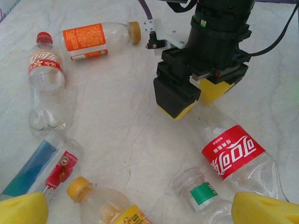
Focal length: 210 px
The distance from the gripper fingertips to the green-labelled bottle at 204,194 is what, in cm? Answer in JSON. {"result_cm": 17.7}
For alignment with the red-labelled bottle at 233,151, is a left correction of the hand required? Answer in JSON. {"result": false}
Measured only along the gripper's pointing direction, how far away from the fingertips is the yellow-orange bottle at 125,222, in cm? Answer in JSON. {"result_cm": 8.8}
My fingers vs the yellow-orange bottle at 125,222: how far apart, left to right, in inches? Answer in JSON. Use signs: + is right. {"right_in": -0.5}
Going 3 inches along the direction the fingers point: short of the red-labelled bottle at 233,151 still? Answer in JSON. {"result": true}
